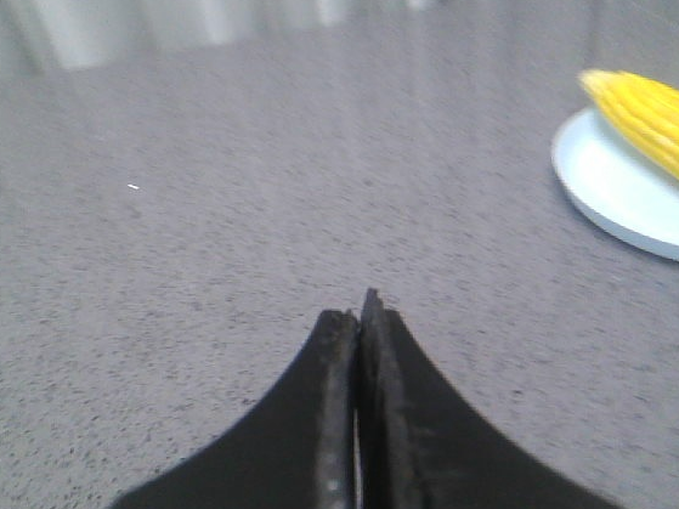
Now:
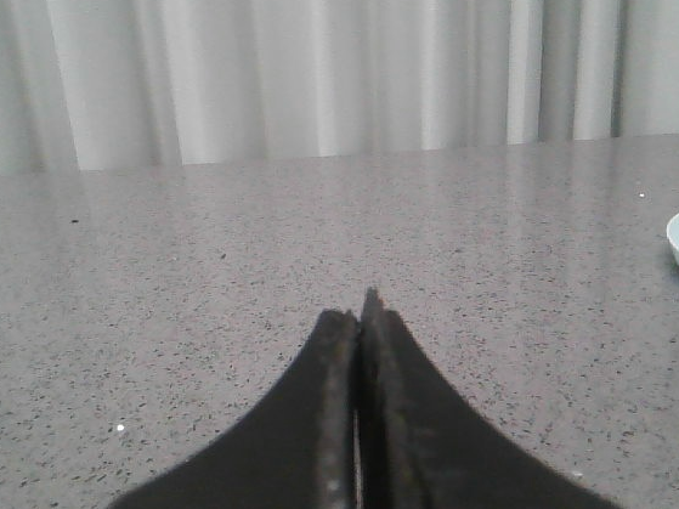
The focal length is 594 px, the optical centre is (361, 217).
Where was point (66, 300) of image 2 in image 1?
out of view
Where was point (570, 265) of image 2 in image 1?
[470, 192]
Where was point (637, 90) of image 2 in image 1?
out of view
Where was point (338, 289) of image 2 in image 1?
[257, 250]
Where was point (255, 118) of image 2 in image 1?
[131, 10]
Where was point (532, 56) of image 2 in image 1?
out of view
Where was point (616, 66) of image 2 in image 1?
out of view
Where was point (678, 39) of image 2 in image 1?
out of view
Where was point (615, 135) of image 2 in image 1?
out of view
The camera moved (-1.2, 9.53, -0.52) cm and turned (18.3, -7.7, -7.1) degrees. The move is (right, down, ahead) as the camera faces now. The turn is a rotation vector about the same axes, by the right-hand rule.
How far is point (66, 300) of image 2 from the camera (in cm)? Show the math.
In image 1: out of view, so can't triangulate
Depth ≈ 39.2 cm
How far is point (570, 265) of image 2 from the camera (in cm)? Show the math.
In image 1: (470, 192)
Lens distortion: small
With the camera's turn undone = (470, 192) rotated by (-18.3, 7.7, 7.1) degrees = (552, 409)
Shift in y = 409 − 265 = 144 px
Pixels from centre = 409 − 217 = 192 px
Depth = (focal length × move down − pixels from centre × move ahead) / shift = (594 × 9.53 − 192 × (-0.52)) / 144 = (5660.82 − (-99.84)) / 144 = 5760.66 / 144 = 40.0 cm
